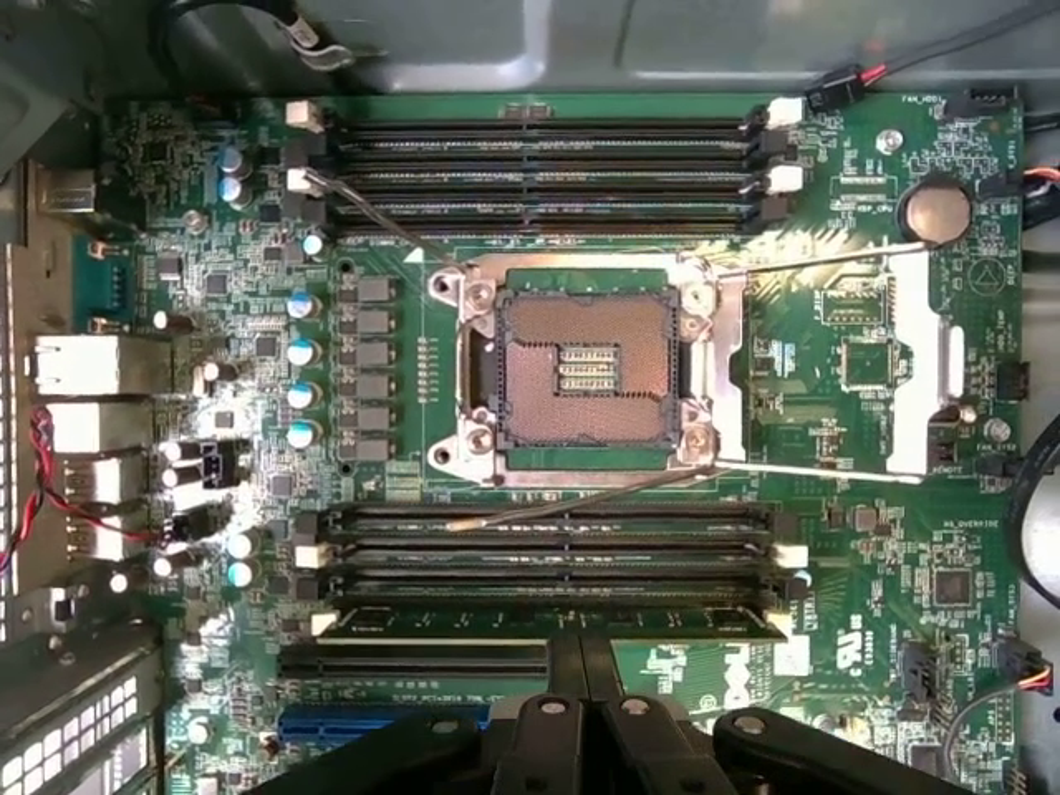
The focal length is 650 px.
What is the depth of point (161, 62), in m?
0.186
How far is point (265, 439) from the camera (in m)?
0.217
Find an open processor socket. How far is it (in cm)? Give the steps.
Pixel: (573, 368)
Opposite edges: (457, 371), (727, 371)
Size in the image = 727 - 457 = 270 px
Actual size ≈ 8.5 cm
Distance = focal length * actual size / size in the image = 650 * 8.5 / 270 = 20.5 cm
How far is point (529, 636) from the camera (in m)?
0.189
